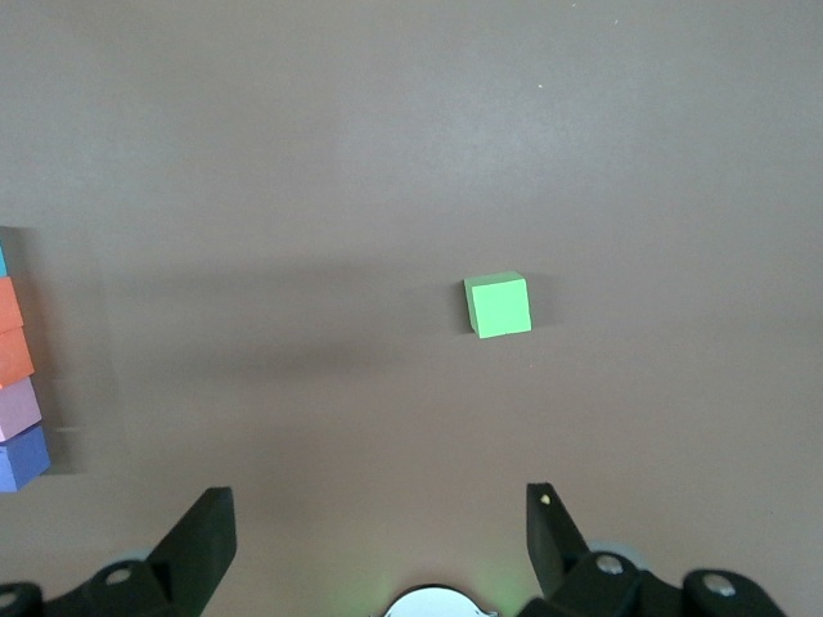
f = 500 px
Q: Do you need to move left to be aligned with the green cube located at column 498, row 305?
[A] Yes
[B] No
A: B
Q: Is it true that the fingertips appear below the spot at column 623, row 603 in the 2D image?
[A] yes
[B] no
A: B
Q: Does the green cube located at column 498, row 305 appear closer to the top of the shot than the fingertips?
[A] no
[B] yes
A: B
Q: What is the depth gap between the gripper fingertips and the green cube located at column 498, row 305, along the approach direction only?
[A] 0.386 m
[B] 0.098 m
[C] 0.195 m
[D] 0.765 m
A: A
